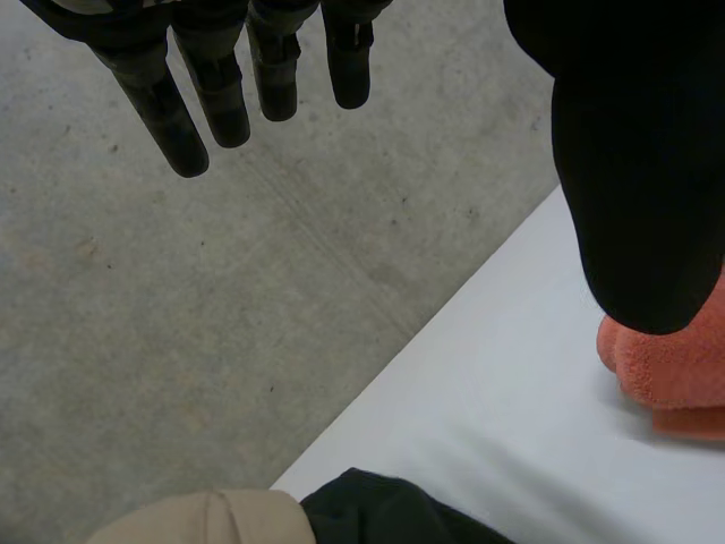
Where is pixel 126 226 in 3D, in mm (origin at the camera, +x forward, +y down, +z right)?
(597, -67, -320)

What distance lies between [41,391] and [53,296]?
0.123 metres

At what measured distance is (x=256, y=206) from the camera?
64.5cm

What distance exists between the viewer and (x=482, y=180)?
74.4 cm

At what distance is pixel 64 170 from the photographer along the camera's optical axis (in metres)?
0.578

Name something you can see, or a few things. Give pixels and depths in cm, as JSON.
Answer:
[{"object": "black garment", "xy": [384, 509], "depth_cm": 32.1}]

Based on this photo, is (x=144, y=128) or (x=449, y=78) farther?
(x=449, y=78)

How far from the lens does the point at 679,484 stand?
23.8cm

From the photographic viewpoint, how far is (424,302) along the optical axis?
0.710m

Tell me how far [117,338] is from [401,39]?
0.620 metres

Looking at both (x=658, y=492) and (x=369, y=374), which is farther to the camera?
(x=369, y=374)

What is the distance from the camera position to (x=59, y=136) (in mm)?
578

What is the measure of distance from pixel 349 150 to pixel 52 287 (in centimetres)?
44.9

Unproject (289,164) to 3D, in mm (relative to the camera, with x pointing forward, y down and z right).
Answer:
(659, -165, -110)

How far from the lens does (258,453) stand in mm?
635

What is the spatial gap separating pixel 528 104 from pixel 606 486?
0.679 m

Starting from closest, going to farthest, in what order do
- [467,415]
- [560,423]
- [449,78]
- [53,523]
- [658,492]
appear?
1. [658,492]
2. [560,423]
3. [467,415]
4. [53,523]
5. [449,78]

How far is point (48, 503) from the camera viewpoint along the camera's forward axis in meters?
0.563
